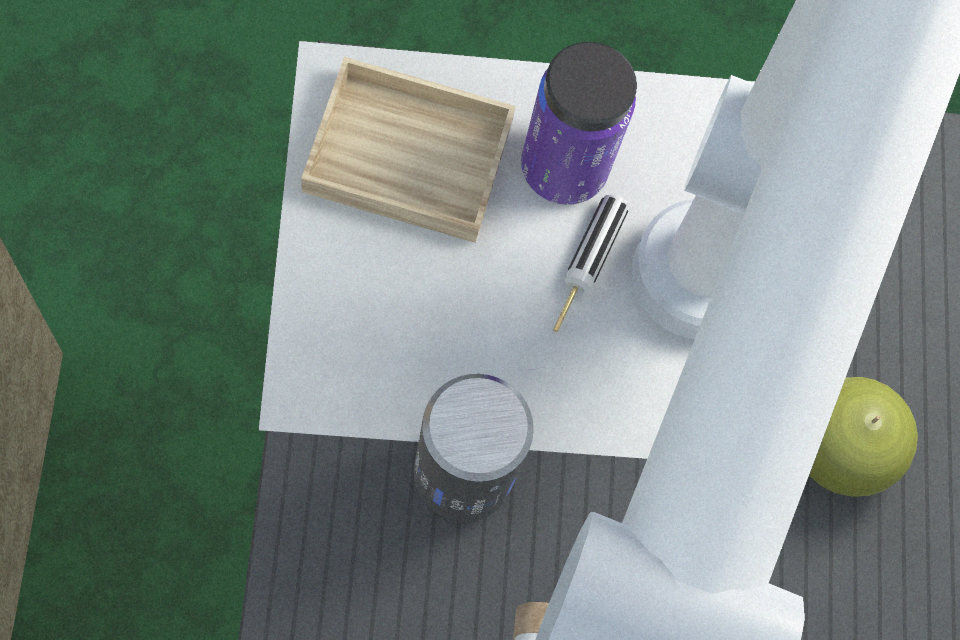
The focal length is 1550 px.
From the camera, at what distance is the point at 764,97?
83.1 centimetres

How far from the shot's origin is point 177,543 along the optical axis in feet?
6.117

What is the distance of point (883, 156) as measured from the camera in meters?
0.545

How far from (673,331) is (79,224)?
44.81 inches

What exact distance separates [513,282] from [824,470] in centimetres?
24.6

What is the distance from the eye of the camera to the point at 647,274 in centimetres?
104.6

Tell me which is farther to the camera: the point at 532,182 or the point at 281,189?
the point at 281,189

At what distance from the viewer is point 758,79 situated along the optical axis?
2.753 feet

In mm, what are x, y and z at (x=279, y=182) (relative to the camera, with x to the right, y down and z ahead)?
(-264, -181, 2033)

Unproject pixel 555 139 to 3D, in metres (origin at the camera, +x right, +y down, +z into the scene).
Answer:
(0.049, -0.118, 1.007)

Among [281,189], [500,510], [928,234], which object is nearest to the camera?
[500,510]

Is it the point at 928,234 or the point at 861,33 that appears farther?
the point at 928,234

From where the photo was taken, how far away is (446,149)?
1.099 metres

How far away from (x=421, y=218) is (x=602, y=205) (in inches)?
5.01

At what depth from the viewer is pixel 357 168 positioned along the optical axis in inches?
42.84

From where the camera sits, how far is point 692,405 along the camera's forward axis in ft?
1.761

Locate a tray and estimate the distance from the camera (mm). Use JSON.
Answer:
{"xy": [408, 149], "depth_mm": 1096}

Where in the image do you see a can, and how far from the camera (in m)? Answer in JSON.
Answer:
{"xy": [471, 446], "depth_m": 0.905}

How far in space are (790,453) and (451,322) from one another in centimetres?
54.7
